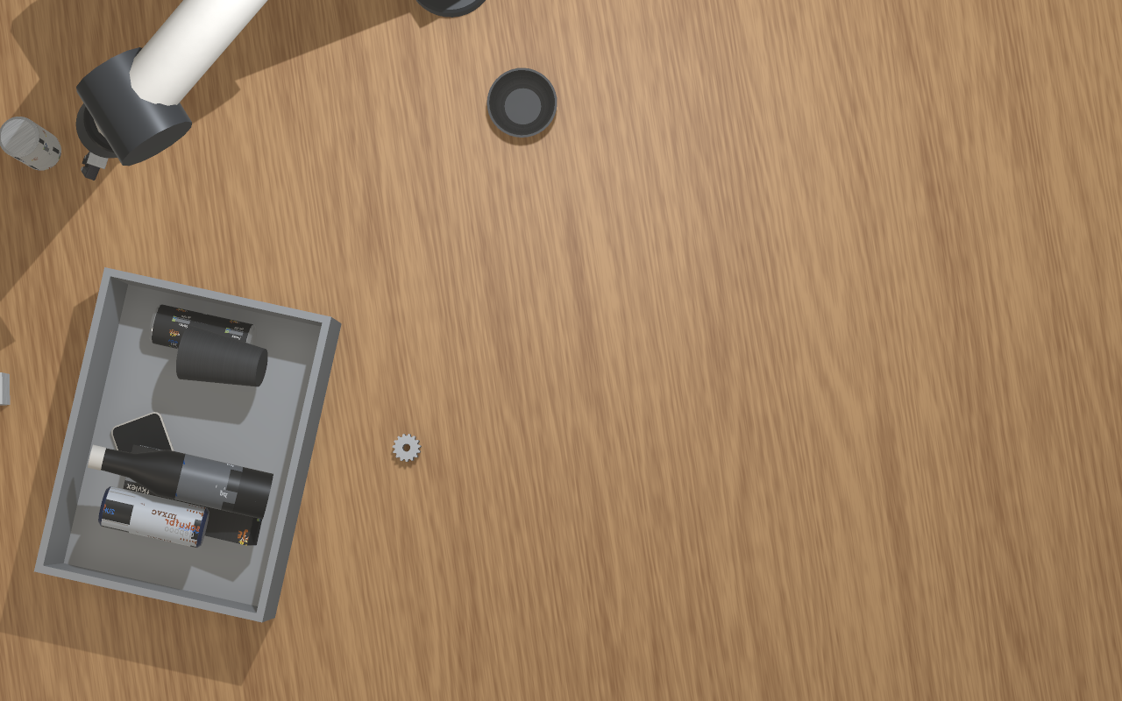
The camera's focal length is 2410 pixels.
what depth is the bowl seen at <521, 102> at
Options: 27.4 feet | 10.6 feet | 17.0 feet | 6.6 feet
10.6 feet
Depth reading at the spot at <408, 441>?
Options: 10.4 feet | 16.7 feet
10.4 feet
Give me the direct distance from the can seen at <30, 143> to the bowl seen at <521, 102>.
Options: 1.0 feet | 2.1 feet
2.1 feet
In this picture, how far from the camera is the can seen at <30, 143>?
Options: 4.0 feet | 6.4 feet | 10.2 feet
10.2 feet
